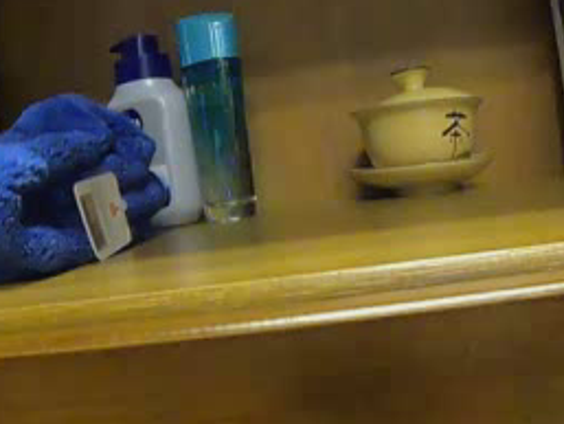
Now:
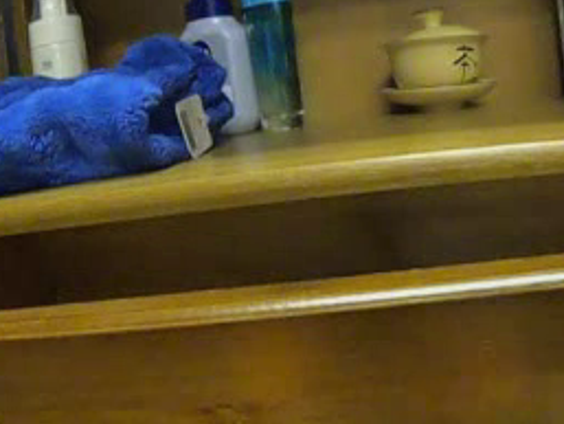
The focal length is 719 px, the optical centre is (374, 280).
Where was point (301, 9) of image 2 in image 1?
[255, 71]
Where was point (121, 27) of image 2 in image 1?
[34, 89]
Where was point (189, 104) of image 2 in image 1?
[98, 185]
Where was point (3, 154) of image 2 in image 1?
out of view
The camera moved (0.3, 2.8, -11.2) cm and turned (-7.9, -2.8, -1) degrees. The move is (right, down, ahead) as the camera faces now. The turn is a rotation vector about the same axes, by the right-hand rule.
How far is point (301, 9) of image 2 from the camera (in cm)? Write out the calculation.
In image 1: (255, 71)
Lens distortion: too large to triangulate
Depth by eye ≈ 60.4 cm
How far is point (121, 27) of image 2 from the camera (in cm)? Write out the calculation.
In image 1: (34, 89)
Lens distortion: too large to triangulate
Depth by eye ≈ 61.2 cm
